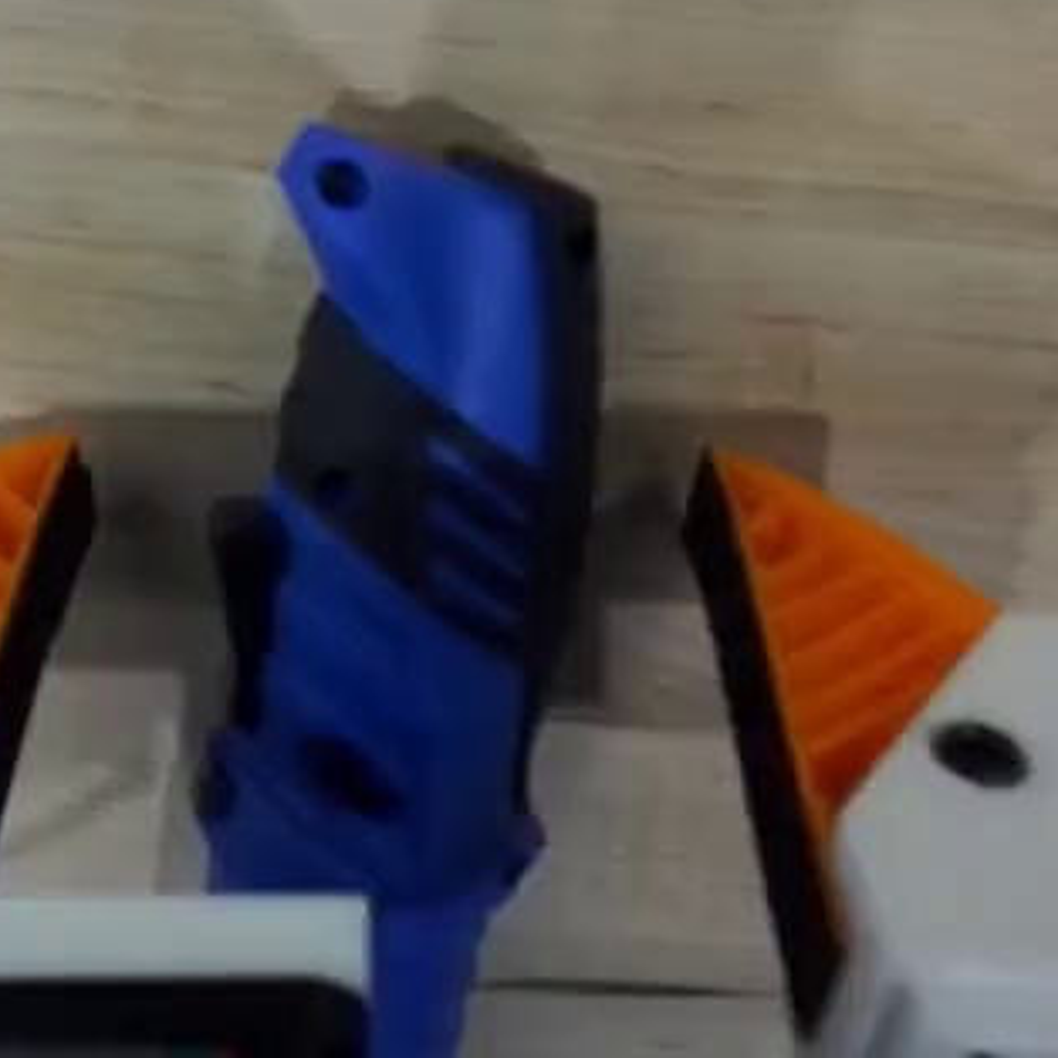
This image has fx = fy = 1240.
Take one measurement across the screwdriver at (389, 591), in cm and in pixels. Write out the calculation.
Real size ~ 5.6 cm
Endpoints: (226, 567), (567, 619)
Size in the image = sqrt((567 - 226)**2 + (619 - 567)**2) = 345 px
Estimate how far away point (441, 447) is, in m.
0.167
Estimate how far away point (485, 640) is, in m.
0.174
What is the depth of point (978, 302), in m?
0.199
